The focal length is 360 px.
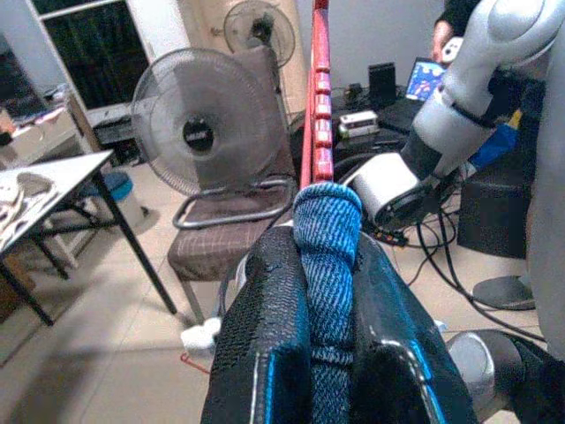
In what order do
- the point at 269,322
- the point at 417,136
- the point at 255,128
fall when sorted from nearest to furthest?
1. the point at 269,322
2. the point at 417,136
3. the point at 255,128

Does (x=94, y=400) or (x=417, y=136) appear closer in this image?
(x=417, y=136)

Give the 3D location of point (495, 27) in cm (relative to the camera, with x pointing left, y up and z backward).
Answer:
(-15.7, 13.8, -26.5)

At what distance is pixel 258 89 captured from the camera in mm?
945

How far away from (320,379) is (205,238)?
1.050 m

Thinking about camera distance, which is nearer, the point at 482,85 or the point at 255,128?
the point at 482,85

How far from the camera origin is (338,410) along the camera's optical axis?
6.3 cm

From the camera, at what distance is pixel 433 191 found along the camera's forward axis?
0.363m

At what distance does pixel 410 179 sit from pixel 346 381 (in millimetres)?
312

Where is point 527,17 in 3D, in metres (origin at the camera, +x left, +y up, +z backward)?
(-0.170, 0.137, -0.250)

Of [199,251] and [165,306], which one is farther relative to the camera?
[165,306]

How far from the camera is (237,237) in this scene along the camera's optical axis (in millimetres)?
1067

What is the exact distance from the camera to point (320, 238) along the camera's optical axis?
0.075 metres

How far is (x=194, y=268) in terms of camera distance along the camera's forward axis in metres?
1.100

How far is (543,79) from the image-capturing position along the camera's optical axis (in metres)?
0.274

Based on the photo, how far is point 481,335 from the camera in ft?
1.377

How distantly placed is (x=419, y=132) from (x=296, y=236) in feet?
0.981

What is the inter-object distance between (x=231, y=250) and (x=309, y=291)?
988 millimetres

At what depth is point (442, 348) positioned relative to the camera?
6.2cm

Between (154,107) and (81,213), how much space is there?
413mm

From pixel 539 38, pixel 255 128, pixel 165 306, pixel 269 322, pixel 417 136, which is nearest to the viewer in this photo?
pixel 269 322

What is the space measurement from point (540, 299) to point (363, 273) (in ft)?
1.207

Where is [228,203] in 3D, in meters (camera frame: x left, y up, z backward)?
(0.193, 0.032, -1.214)
